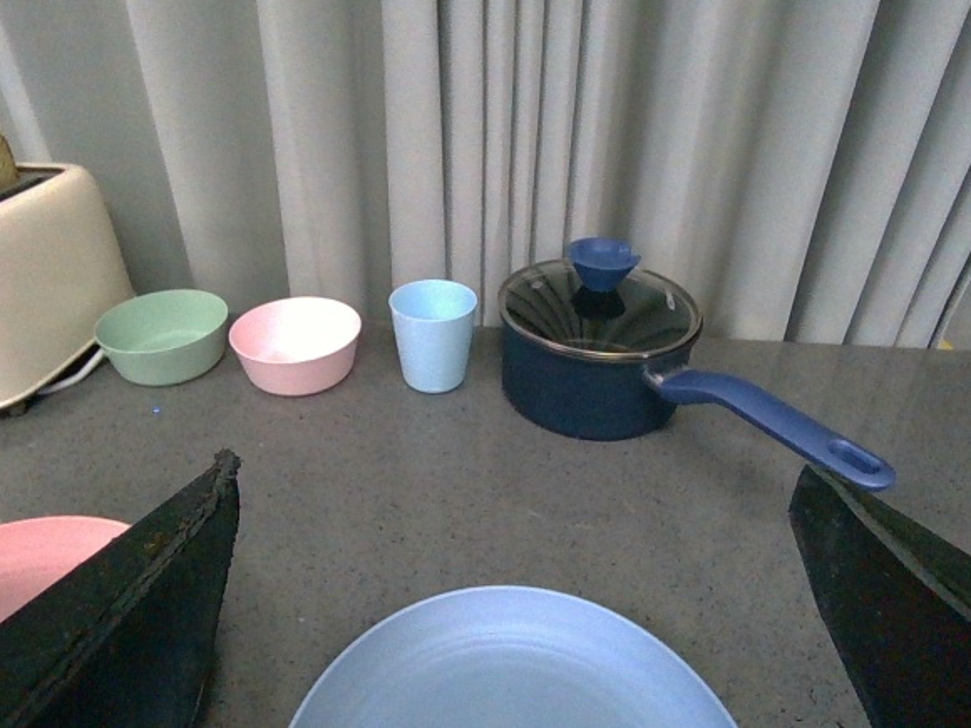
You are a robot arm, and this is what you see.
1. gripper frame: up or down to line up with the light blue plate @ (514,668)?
You'd move down.
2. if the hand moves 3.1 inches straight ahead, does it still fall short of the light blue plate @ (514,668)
Yes
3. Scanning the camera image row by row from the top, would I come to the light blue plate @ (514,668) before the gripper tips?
No.
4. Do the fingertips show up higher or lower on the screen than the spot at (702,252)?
In the picture, the fingertips appear lower than the spot at (702,252).
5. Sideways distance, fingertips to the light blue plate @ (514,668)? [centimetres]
Estimate: 2.3 centimetres to the right.
